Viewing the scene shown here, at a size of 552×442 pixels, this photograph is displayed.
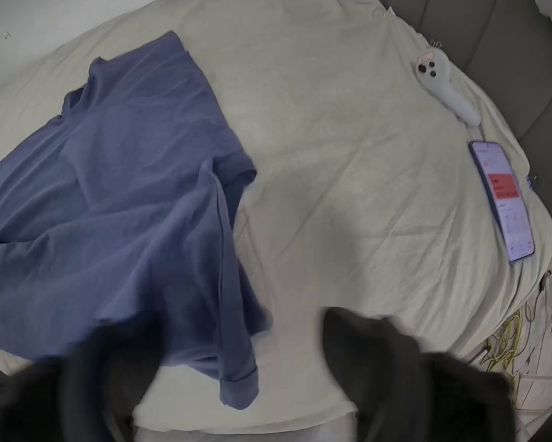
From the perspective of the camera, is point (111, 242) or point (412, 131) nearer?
point (111, 242)

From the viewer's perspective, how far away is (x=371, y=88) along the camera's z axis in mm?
225

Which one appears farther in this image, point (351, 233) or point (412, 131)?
point (412, 131)

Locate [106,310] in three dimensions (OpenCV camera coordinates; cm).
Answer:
(-16.1, 9.1, 15.8)

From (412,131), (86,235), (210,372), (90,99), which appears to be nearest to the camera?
(210,372)

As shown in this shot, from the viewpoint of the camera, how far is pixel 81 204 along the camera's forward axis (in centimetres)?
19.2

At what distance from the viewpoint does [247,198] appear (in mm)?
172

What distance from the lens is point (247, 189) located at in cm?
17.8

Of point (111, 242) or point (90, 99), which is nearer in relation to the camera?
point (111, 242)

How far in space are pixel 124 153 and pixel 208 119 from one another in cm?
11.1

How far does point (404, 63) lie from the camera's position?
10.05 inches

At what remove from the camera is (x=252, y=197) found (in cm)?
17.2

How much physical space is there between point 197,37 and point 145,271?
363mm

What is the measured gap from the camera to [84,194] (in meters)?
0.191

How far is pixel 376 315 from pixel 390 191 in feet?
0.342

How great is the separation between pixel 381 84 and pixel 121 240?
360 mm

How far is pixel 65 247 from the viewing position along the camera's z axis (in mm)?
171

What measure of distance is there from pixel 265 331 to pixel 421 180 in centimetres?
19.6

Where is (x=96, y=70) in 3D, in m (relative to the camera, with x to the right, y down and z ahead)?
(-0.307, -0.268, 0.231)

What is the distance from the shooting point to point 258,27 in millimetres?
273

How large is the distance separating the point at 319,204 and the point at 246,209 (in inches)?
2.27

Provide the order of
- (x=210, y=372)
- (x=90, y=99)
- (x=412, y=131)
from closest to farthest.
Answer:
(x=210, y=372)
(x=412, y=131)
(x=90, y=99)

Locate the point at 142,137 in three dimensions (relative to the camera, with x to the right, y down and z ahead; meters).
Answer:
(-0.160, -0.102, 0.219)
